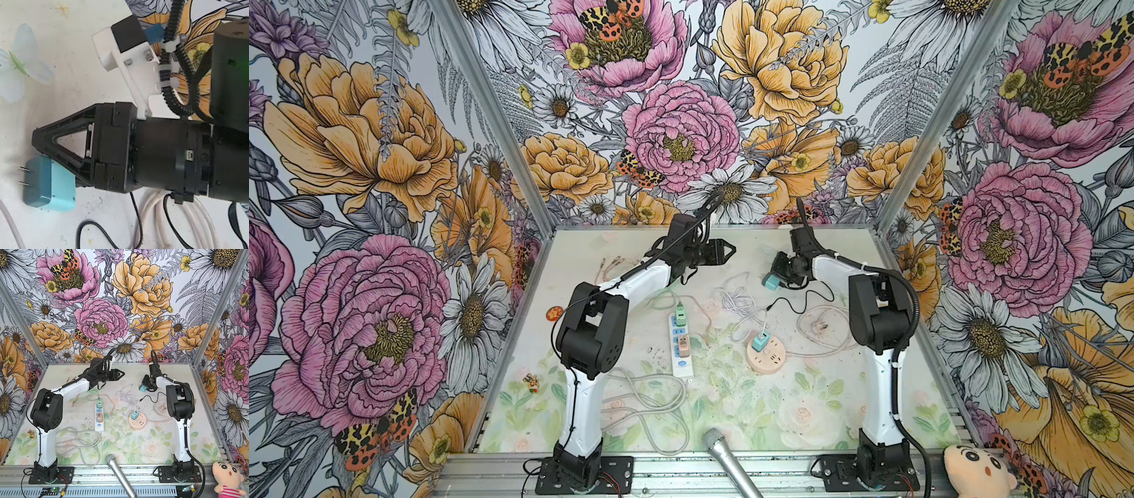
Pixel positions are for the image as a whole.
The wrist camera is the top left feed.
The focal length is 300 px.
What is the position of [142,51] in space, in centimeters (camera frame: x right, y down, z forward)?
(1.4, -6.1, 27.9)

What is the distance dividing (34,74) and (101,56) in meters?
0.105

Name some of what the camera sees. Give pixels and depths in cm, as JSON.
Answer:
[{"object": "teal plug", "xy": [47, 187], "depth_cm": 27.1}]

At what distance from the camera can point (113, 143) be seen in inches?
9.50

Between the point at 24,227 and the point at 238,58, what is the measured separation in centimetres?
21.0

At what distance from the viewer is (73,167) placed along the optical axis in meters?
0.272

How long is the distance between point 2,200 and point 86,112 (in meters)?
0.105

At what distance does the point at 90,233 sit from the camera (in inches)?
12.87

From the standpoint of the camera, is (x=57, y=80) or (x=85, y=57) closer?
(x=57, y=80)

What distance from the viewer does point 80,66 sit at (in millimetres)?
416

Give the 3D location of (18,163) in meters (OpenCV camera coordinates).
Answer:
(-0.104, 0.037, 0.284)

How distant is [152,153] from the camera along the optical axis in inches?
10.03

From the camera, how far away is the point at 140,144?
258mm

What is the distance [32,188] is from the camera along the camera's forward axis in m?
0.278

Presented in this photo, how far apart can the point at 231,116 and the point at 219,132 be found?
0.084 feet

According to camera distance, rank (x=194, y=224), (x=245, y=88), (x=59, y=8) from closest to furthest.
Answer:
(x=245, y=88) < (x=59, y=8) < (x=194, y=224)

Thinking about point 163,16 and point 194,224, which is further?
point 163,16

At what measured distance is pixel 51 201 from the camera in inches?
10.72
